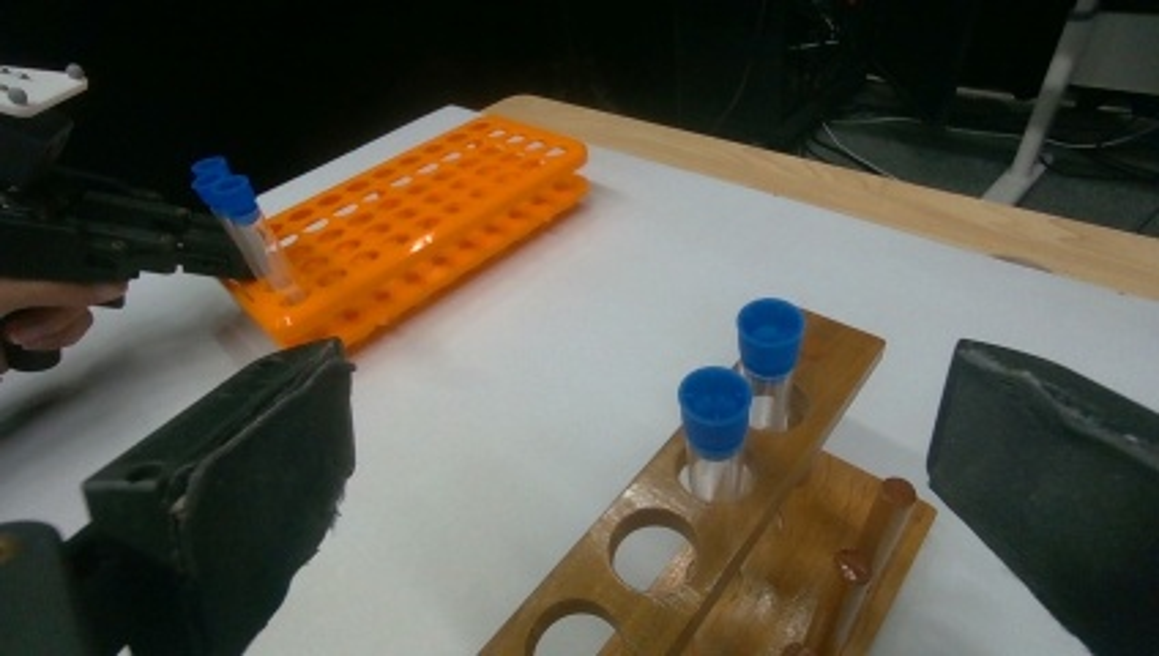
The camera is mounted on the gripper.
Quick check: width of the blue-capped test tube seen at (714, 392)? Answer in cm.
1.3 cm.
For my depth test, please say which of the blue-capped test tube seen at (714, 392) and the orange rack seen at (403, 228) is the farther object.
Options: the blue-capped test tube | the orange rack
the orange rack
